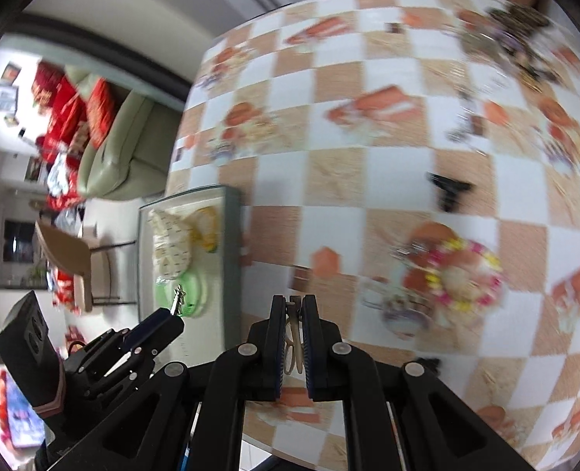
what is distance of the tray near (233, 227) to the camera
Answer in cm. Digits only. 26.9
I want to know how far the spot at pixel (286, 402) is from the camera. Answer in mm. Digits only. 233
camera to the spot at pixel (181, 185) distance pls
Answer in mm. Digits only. 351
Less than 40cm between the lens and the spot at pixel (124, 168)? No
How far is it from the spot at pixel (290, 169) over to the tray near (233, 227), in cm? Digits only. 9.1
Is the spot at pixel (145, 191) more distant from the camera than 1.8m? No
